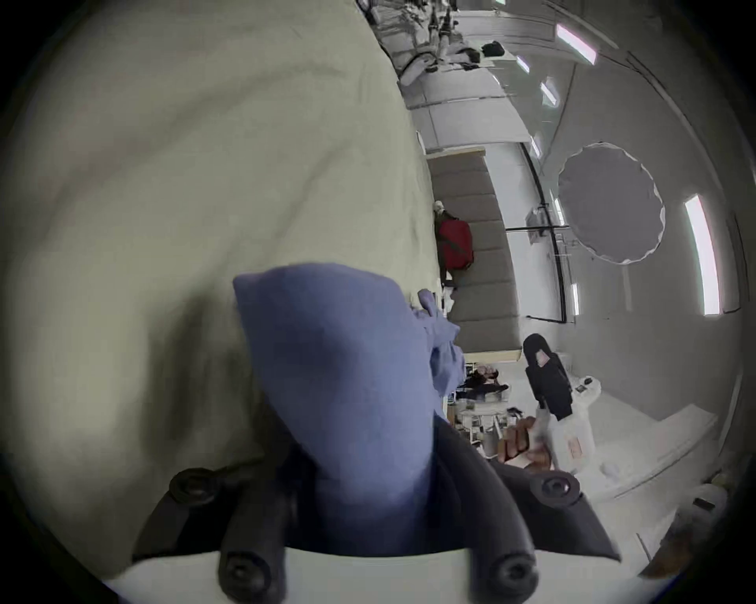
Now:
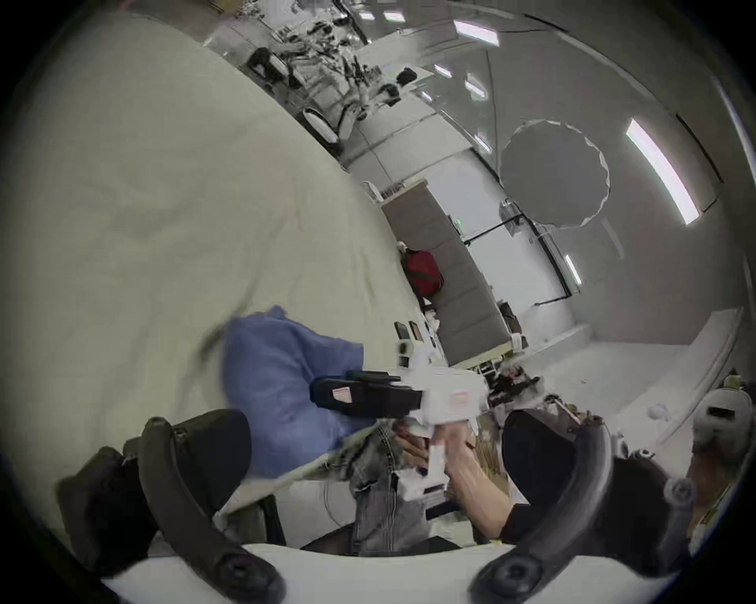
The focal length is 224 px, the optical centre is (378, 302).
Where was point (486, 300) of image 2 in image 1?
[512, 298]
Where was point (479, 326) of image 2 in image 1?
[493, 323]
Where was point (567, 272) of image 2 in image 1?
[569, 300]
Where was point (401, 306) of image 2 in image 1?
[430, 269]
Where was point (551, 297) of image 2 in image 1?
[545, 315]
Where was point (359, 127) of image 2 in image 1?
[422, 80]
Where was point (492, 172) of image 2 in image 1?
[535, 176]
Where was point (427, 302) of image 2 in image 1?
[448, 277]
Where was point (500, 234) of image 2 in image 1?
[520, 237]
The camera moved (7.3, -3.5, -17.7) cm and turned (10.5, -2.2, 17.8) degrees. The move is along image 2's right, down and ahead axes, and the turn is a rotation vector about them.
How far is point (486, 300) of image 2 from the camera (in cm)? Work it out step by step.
In image 1: (512, 298)
Lens distortion: too large to triangulate
Depth ≈ 109.2 cm
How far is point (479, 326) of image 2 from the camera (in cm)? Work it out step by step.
In image 1: (493, 323)
Lens distortion: too large to triangulate
Depth ≈ 108.0 cm
